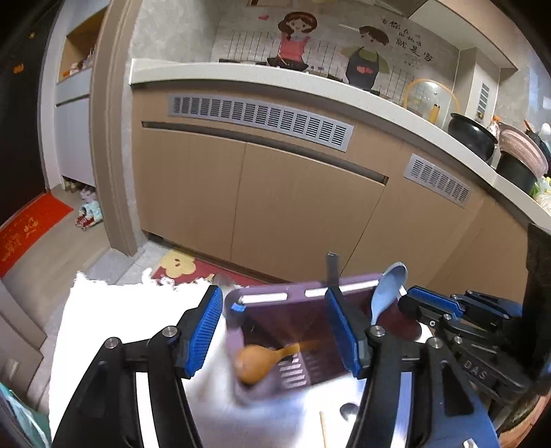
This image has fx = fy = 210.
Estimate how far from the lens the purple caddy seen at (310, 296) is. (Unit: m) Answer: 0.184 m
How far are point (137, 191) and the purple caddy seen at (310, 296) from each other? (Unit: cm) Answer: 92.3 cm
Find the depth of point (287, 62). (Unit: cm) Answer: 84.1 cm
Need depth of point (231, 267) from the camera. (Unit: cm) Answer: 96.0 cm
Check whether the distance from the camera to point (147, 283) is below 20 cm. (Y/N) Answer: N
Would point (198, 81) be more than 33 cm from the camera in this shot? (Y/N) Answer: Y
